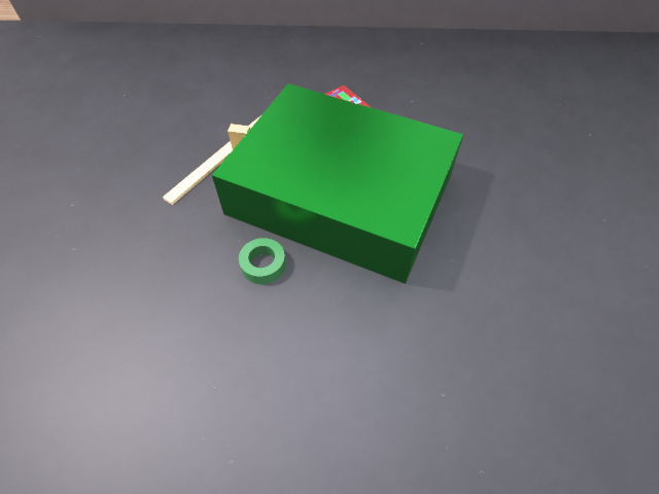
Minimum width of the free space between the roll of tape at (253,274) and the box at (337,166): 0.8 in
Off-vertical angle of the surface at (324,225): 0 degrees
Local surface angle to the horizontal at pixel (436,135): 0 degrees
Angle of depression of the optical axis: 55 degrees
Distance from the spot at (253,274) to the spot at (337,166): 6.5 in
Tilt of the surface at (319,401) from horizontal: 0 degrees
